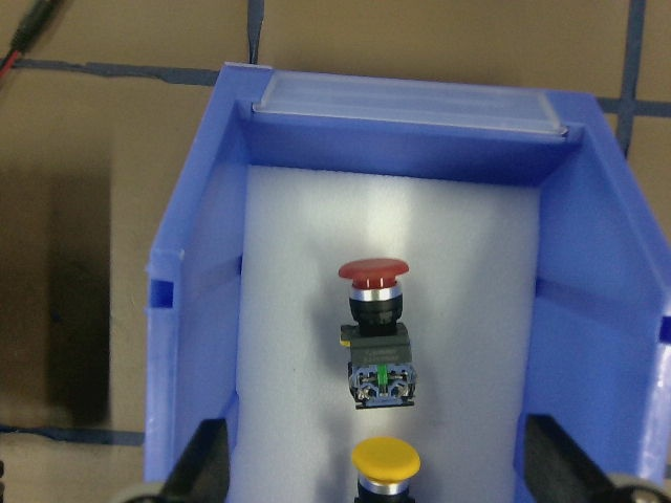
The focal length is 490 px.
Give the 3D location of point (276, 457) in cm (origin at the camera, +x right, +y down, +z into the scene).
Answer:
(-3.7, 12.4, 29.5)

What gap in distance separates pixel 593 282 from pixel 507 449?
125mm

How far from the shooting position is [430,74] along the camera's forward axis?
0.309 metres

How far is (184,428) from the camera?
195 millimetres

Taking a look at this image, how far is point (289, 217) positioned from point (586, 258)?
15.7 cm

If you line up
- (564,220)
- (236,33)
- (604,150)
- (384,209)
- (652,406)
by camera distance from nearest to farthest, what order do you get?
(652,406) < (604,150) < (564,220) < (384,209) < (236,33)

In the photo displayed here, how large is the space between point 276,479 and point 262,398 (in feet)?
0.167

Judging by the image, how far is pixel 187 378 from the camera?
0.641 ft

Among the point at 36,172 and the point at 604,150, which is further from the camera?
the point at 36,172

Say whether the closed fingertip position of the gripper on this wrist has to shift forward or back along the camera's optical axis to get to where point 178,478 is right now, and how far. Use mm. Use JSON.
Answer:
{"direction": "back", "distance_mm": 47}

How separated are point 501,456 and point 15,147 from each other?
0.362 meters

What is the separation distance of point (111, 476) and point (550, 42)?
1.332ft

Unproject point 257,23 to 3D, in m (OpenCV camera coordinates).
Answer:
(-0.050, -0.143, 0.306)

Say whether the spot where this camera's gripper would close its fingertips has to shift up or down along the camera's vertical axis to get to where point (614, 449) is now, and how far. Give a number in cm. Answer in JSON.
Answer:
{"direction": "down", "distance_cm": 2.6}

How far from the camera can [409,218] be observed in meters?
0.285

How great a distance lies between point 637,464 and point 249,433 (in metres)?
0.201

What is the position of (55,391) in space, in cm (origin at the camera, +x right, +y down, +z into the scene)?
(-18.9, 9.4, 32.5)

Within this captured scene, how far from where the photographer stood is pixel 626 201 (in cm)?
20.9

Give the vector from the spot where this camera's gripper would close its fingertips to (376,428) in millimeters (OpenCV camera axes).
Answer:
(12, 49, 134)

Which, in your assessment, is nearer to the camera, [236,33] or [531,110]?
[531,110]

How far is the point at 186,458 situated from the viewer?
0.396 ft

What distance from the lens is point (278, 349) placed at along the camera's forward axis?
289mm

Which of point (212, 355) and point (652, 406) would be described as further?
point (212, 355)

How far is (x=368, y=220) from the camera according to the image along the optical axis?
285 mm

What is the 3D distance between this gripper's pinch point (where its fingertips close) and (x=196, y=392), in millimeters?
88

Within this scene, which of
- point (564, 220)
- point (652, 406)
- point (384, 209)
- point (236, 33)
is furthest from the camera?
point (236, 33)

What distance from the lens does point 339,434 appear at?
0.294 m
